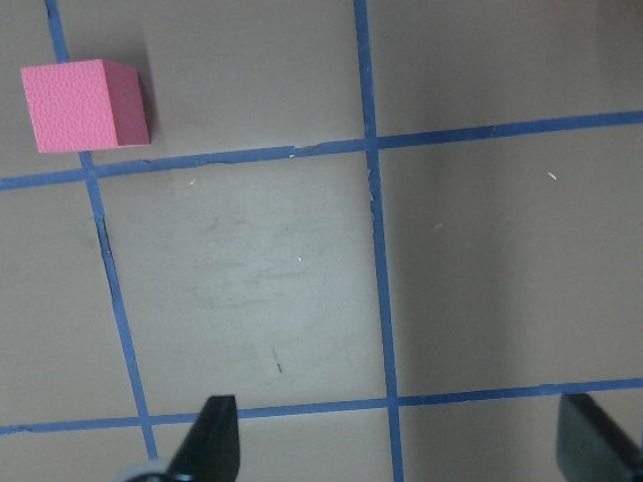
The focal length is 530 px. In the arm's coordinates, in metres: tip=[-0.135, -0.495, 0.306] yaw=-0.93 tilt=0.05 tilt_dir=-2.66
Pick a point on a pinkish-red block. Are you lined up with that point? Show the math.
Pinkish-red block: at (84, 103)
Spot straight below the gripper: (383, 226)
Offset right in the picture ≈ -0.208 m
Offset up in the picture ≈ 0.101 m
Picture right, in the arm's axes = (cos(yaw), sin(yaw)) = (cos(-0.93), sin(-0.93)) = (0.598, -0.802)
Picture up, in the arm's axes = (-sin(yaw), cos(yaw)) = (0.802, 0.598)
Move = offset right × picture right + offset up × picture up = -0.208 × (0.598, -0.802) + 0.101 × (0.802, 0.598) = (-0.043, 0.227) m
Goal = tip + move = (-0.135, -0.495) + (-0.043, 0.227) = (-0.178, -0.268) m
Distance to move = √((-0.043)² + 0.227²) = 0.231 m
Lined up (within 0.02 m)? 0.231 ≥ 0.02, so no
